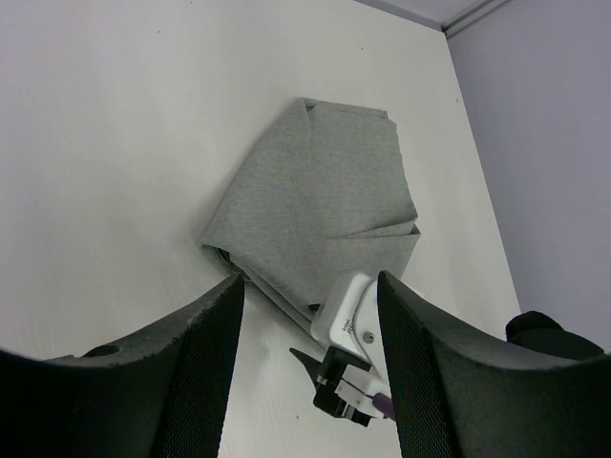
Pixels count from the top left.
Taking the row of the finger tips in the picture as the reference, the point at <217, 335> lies below it.
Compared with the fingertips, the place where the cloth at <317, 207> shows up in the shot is higher.
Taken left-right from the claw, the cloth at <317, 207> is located 0.4 inches right.
